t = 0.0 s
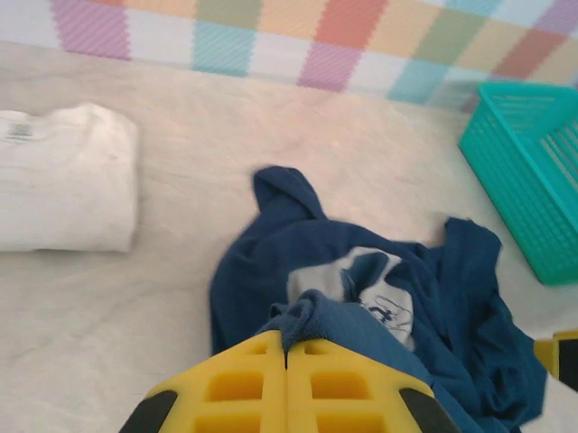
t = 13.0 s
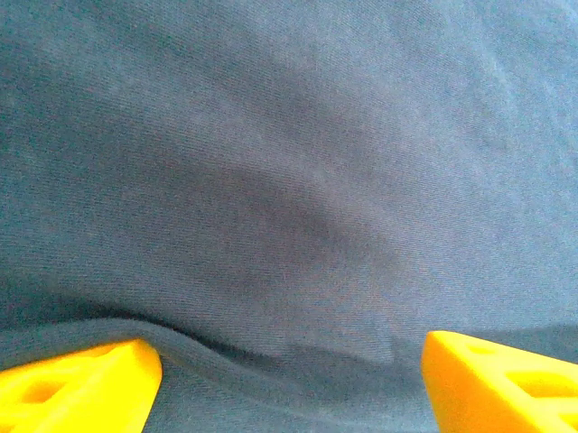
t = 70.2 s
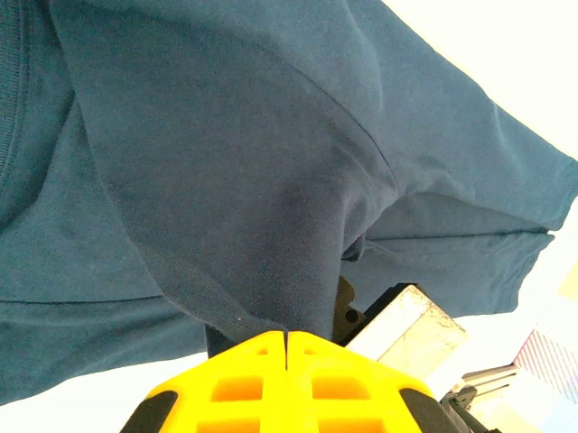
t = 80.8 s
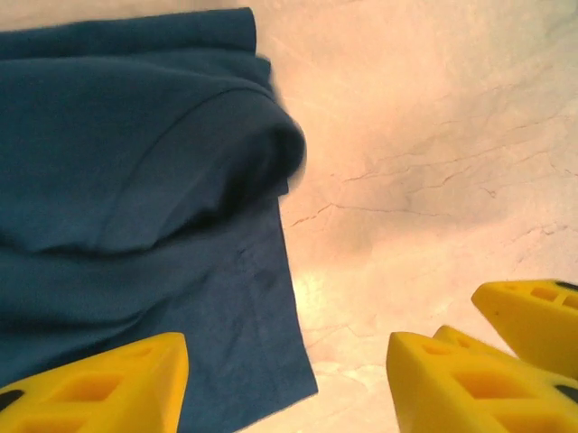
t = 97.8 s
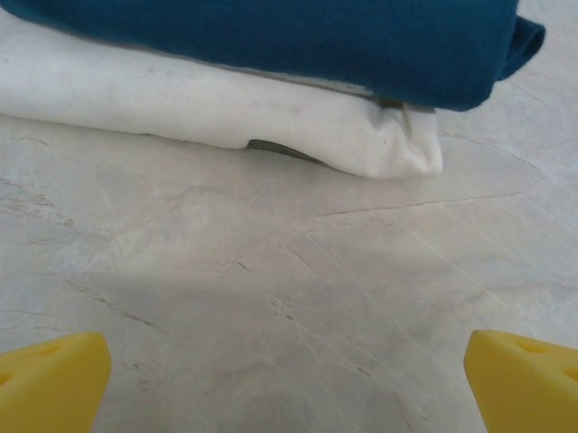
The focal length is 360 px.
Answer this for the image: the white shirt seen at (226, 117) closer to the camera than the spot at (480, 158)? yes
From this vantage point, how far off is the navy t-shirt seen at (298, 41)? 13.0 cm
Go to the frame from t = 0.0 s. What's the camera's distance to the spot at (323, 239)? 41.3 cm
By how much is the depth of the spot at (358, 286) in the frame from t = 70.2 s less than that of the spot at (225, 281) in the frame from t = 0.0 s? 6.6 cm
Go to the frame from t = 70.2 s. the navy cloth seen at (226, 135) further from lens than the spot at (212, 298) yes
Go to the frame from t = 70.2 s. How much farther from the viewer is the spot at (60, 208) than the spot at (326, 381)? 8.1 cm
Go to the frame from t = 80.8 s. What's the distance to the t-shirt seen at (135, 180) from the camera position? 14.9 cm
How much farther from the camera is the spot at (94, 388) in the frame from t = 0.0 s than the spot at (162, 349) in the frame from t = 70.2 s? 9.4 cm
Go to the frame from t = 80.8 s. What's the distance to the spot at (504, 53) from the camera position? 24.1 cm
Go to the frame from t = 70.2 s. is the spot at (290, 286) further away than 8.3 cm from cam yes
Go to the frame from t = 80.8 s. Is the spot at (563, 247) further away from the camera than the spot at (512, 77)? yes
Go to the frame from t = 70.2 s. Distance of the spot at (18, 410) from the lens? 18.2 cm
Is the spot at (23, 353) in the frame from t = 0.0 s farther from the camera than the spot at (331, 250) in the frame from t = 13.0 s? yes
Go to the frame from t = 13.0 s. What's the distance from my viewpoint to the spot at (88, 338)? 8.0 cm
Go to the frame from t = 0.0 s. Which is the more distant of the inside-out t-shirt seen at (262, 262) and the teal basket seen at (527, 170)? the teal basket
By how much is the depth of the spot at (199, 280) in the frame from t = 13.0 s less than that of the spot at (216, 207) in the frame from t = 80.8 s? 7.8 cm
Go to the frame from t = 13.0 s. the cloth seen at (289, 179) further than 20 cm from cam no
